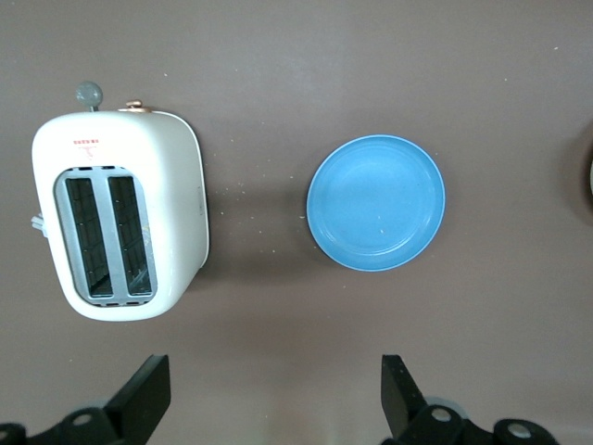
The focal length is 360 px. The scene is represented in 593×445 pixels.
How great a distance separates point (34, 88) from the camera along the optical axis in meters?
0.470

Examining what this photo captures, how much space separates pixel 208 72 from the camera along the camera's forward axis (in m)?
0.474

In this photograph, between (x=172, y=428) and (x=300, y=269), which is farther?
(x=172, y=428)

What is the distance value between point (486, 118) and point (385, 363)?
0.480 metres

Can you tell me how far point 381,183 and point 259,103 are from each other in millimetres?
204

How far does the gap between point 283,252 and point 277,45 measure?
28.8cm

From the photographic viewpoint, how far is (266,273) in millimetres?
557

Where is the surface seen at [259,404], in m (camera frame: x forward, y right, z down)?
(0.624, -0.070, 0.312)

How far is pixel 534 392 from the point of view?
0.638 m

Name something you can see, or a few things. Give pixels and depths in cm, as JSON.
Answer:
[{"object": "white toaster", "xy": [120, 218], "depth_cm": 37.5}, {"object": "blue plate", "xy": [376, 201], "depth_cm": 52.9}]

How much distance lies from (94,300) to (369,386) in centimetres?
46.2

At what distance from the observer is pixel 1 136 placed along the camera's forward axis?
0.485 metres

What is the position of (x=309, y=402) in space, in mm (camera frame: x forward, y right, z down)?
(627, 16, 310)

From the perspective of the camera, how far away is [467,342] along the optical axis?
60.5cm

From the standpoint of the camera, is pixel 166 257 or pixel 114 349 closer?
pixel 166 257

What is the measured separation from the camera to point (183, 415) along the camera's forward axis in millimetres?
624

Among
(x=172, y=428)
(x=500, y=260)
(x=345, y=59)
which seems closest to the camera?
(x=345, y=59)

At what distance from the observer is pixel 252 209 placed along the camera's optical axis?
1.733 ft
